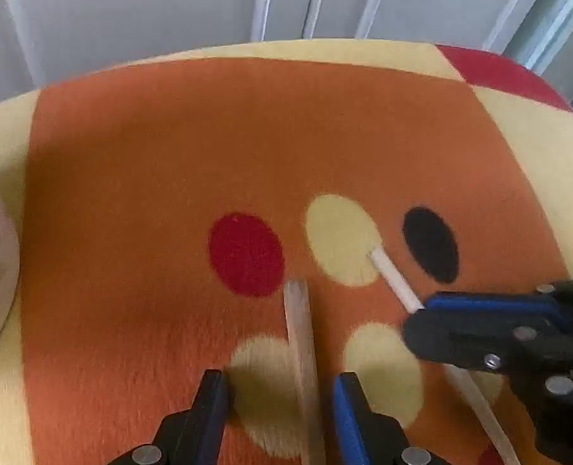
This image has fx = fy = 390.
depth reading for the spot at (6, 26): 301 mm
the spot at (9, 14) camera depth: 292 mm
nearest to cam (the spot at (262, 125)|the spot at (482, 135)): The spot at (262, 125)
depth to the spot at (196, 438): 81 mm
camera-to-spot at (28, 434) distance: 99 mm
